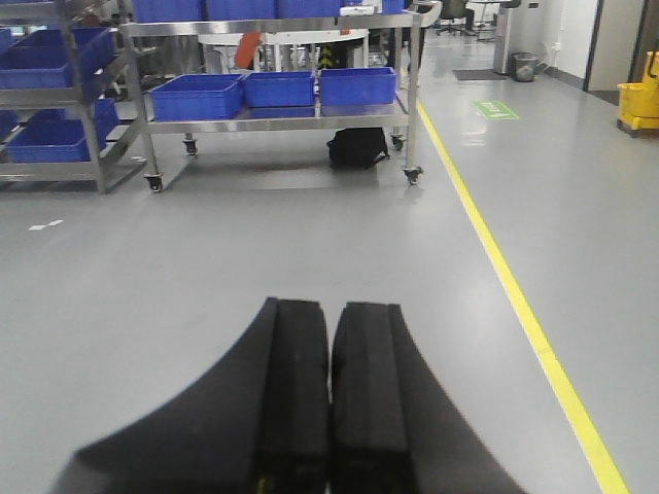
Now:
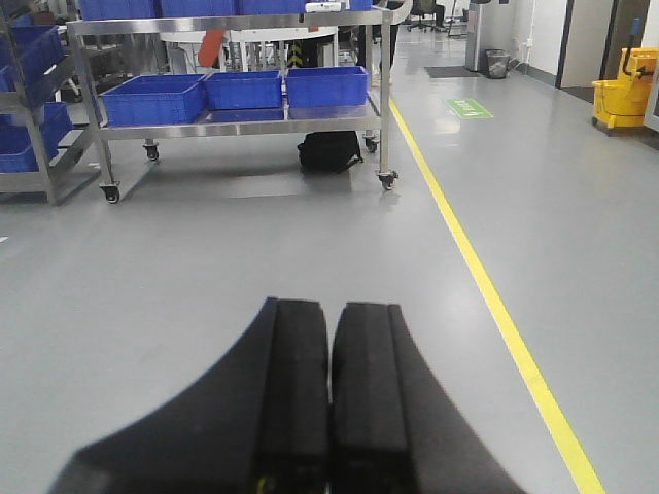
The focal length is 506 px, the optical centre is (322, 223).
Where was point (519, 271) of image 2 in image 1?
[536, 259]
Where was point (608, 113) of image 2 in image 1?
[632, 115]
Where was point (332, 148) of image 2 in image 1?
[360, 145]
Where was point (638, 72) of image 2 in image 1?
out of view
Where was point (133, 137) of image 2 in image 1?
[175, 131]
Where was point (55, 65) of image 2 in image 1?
[104, 65]
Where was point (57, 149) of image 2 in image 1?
[105, 142]
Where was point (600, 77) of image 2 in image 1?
[628, 80]
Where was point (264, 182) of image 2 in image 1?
[295, 176]
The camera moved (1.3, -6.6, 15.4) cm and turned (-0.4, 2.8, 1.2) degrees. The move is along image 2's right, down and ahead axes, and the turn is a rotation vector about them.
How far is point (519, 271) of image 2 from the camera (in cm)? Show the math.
Same point in image 1: (536, 259)
Lens distortion: small
Corrected for the turn = (536, 259) rotated by (0.4, -2.8, -1.2) degrees = (508, 251)
Shift in y = 251 − 271 = -20 px
Pixels from centre = 251 − 223 = 28 px
Depth = (focal length × move down − pixels from centre × move ahead) / shift = (506 × (-6.6) − 28 × 15.4) / (-20) = (-3339.6 − 431.2) / (-20) = -3770.8 / (-20) = 188.5 cm
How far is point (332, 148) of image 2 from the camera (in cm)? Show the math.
Same point in image 1: (360, 145)
Lens distortion: small
Corrected for the turn = (360, 145) rotated by (0.4, -2.8, -1.2) degrees = (334, 141)
Shift in y = 141 − 148 = -7 px, too small to triangulate
Depth ≈ 282.2 cm
